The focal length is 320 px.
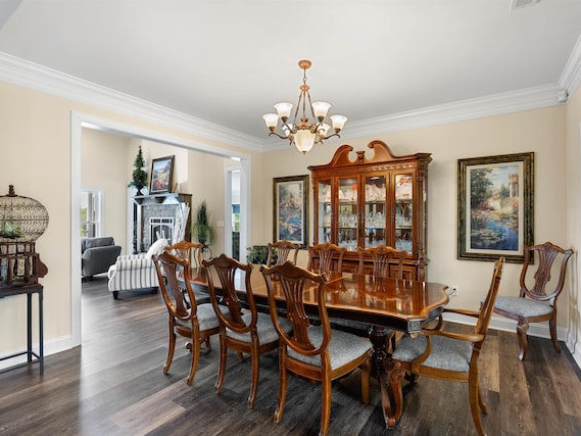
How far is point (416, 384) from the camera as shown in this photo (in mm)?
2491

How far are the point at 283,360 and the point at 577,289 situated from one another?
290cm

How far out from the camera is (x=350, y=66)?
9.66 feet

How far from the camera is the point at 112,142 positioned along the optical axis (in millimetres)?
8526

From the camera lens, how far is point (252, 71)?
3078 mm

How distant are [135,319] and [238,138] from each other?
118 inches

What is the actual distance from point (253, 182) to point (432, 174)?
2914 millimetres

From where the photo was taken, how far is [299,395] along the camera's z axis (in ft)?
7.80

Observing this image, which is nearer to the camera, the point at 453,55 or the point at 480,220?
the point at 453,55

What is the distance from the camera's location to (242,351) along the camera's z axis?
2408mm

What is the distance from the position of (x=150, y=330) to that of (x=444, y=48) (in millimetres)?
4129

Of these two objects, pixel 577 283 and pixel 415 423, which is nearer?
pixel 415 423

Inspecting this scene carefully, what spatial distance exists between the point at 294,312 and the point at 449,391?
1444 millimetres

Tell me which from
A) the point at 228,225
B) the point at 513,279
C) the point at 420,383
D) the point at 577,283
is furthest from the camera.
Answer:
the point at 228,225

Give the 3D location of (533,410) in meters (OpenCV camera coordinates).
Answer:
(1.63, 1.30, 2.11)

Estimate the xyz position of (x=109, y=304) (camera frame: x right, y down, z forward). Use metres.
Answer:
(-2.71, 1.31, 5.01)

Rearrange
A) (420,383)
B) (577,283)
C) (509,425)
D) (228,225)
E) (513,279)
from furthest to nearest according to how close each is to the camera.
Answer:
(228,225) → (513,279) → (577,283) → (420,383) → (509,425)

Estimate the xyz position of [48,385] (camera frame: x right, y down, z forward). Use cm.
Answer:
(-188, 131, 262)

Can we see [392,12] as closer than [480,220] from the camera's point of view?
Yes

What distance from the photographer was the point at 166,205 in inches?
302

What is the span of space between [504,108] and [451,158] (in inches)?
29.8

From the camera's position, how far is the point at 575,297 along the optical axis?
3.02 metres

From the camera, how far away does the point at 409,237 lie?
393 cm
